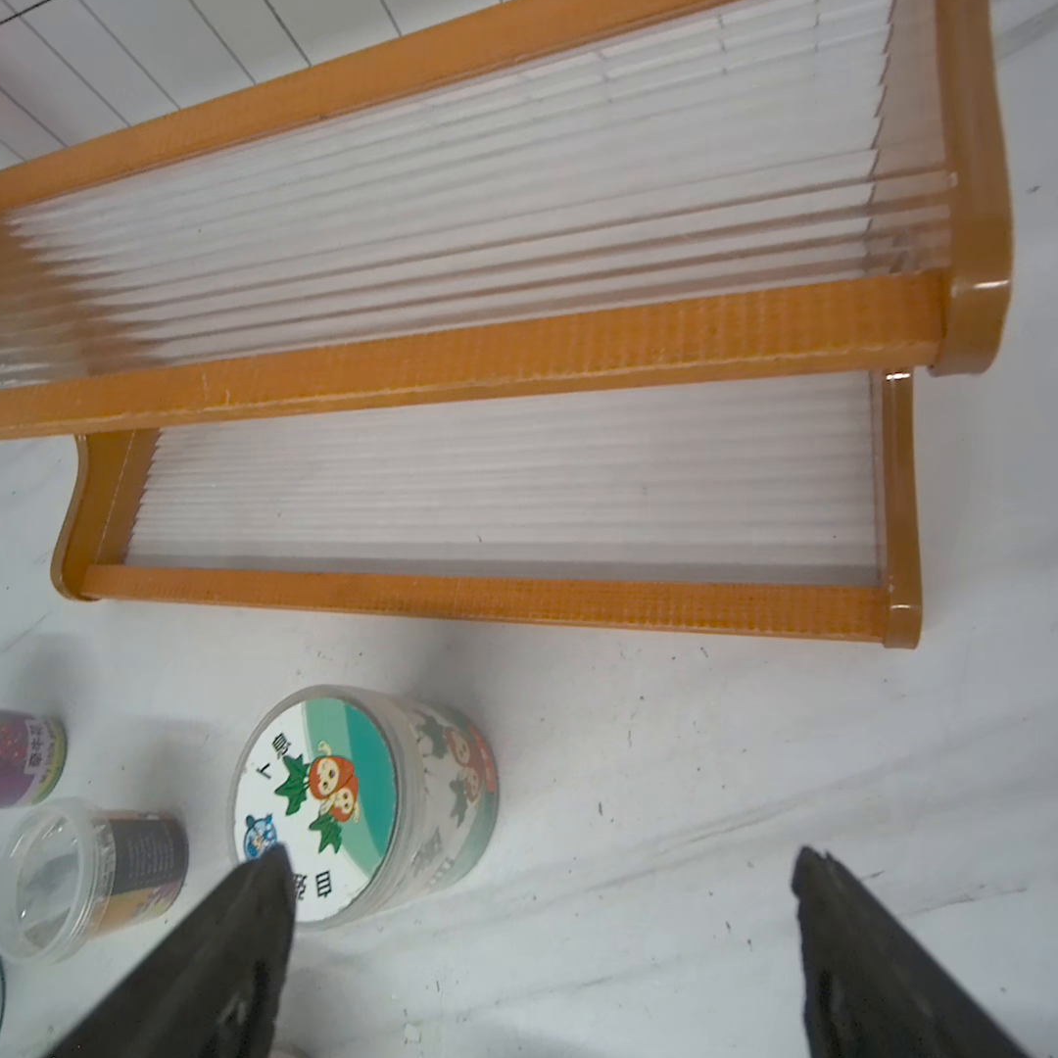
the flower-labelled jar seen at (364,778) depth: 24.9 cm
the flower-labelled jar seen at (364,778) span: 11.3 cm
